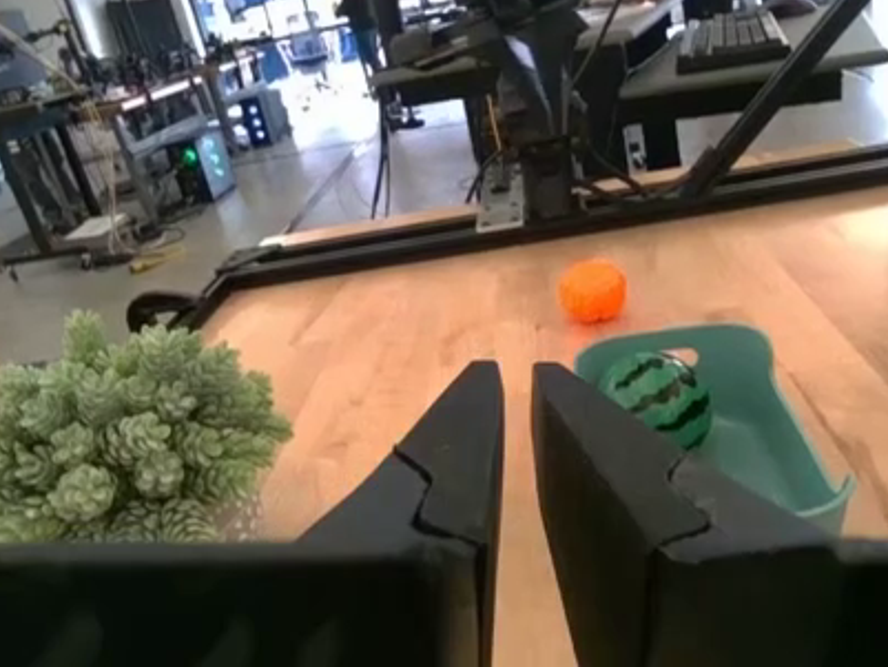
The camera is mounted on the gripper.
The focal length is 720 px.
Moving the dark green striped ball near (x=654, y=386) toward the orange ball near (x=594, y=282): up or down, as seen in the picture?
up
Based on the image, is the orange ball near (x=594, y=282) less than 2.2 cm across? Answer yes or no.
no
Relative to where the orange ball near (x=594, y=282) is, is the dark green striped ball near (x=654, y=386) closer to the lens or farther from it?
closer
